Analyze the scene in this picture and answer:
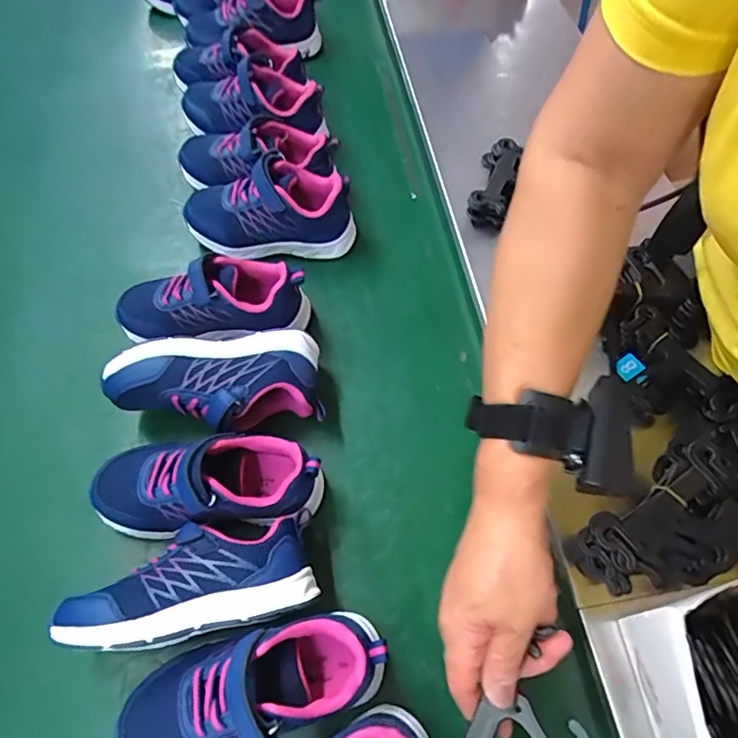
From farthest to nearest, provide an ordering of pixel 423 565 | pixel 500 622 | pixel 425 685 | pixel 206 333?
pixel 206 333 → pixel 423 565 → pixel 425 685 → pixel 500 622

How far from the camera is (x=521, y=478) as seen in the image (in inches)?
11.19

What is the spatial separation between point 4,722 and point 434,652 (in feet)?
0.97

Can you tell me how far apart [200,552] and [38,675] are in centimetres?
15.1

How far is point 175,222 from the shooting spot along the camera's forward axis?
1.970ft

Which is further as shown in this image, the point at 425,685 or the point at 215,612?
the point at 425,685

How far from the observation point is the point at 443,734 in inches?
12.95

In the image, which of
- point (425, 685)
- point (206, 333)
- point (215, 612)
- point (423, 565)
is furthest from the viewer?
point (206, 333)

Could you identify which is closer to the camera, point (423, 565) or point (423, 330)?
point (423, 565)

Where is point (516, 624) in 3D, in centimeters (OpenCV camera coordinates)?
(8.0, 13.9, 27.1)

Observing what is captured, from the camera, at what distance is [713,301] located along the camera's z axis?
386mm

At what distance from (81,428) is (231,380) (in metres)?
0.15

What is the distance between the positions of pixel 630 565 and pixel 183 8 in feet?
2.96

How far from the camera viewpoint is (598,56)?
10.52 inches

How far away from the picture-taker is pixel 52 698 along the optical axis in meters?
0.35

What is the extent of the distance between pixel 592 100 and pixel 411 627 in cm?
35.1

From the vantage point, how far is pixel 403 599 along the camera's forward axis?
1.257 ft

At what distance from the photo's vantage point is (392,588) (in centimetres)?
38.5

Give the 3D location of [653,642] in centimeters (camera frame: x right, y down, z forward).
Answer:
(16.8, 16.2, 29.2)

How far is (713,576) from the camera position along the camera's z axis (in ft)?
1.10

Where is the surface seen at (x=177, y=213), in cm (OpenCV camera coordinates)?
(-21.3, -16.9, 59.9)

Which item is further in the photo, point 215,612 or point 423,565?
point 423,565

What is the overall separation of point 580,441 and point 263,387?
234 mm
